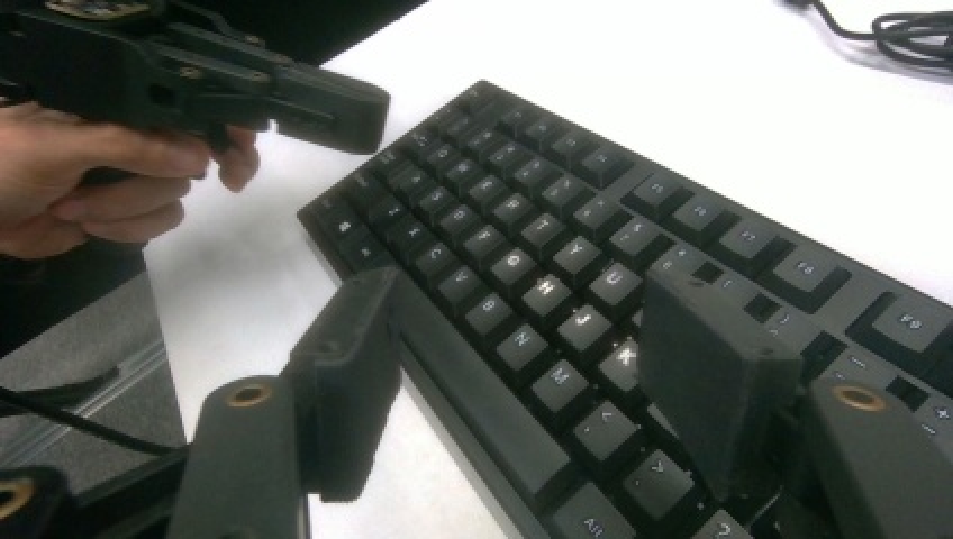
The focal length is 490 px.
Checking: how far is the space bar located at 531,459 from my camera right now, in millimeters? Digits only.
139
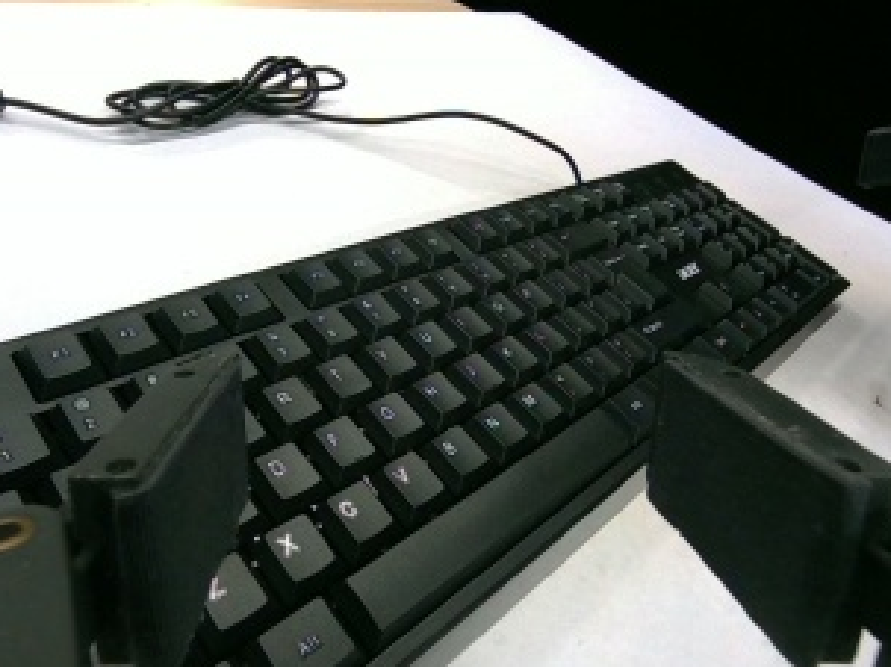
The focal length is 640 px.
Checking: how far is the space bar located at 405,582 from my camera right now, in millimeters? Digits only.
155
